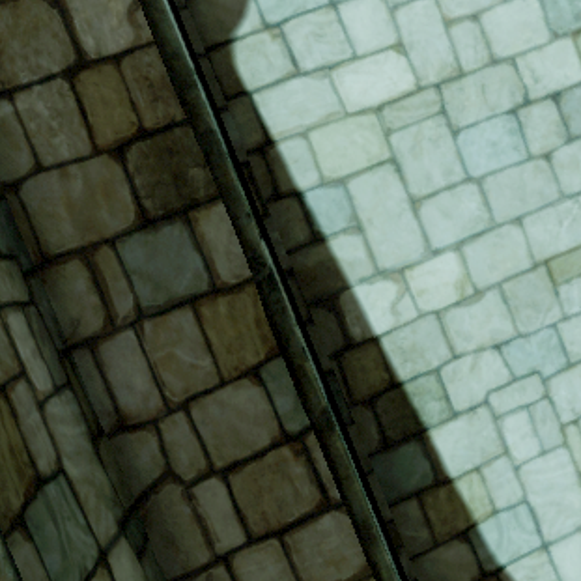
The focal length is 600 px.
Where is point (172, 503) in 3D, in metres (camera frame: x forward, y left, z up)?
(3.10, 0.51, -0.98)

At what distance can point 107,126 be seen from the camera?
291 cm

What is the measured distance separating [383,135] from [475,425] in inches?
74.7

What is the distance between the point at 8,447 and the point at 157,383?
80 centimetres

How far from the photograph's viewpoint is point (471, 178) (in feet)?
11.7

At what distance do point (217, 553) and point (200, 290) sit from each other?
1258mm

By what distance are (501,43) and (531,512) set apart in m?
2.98

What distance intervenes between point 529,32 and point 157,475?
10.7 ft

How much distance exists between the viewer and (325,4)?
3.48m

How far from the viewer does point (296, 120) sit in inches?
140

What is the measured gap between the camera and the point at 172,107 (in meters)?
2.89

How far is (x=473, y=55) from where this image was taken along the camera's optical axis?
3.47 meters

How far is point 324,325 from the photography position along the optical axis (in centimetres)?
369

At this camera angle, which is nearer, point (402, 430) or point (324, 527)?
point (324, 527)

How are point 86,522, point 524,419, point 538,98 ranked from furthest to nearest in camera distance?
point 524,419 → point 538,98 → point 86,522

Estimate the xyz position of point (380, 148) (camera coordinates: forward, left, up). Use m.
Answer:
(3.56, -0.56, 0.88)

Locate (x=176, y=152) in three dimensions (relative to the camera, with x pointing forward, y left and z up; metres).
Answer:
(2.92, 0.52, 0.67)

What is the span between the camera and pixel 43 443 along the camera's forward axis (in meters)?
2.56

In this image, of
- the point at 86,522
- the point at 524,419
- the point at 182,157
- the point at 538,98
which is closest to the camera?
the point at 86,522

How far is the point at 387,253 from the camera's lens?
11.9 feet

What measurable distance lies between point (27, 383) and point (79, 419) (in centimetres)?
38

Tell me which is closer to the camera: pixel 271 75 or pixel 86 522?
pixel 86 522

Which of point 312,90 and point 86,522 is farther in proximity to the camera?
point 312,90
